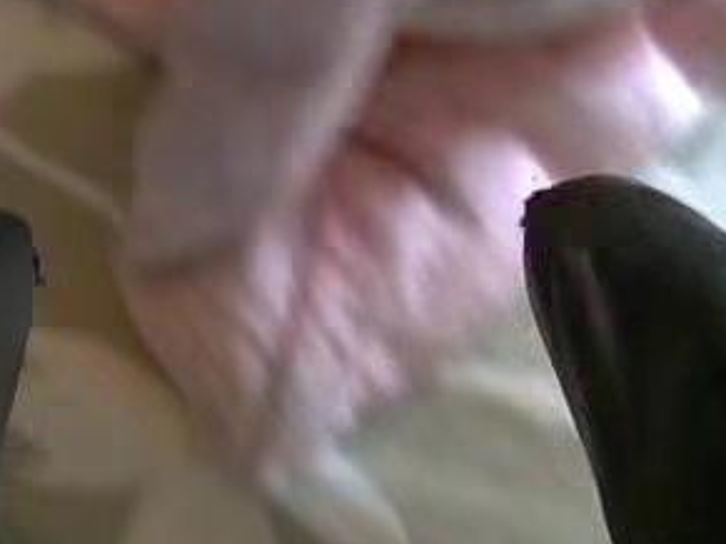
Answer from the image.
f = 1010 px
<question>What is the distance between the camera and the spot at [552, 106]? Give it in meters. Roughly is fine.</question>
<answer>roughly 0.16 meters</answer>
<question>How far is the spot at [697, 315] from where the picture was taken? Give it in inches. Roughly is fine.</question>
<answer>roughly 3 inches</answer>
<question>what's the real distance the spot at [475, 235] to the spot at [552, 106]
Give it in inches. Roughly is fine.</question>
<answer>roughly 1 inch</answer>
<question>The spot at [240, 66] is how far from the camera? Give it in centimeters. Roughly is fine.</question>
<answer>roughly 11 centimeters</answer>
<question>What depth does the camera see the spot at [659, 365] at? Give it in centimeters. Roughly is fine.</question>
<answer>roughly 8 centimeters</answer>
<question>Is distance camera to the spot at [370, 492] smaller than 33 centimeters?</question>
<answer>yes</answer>
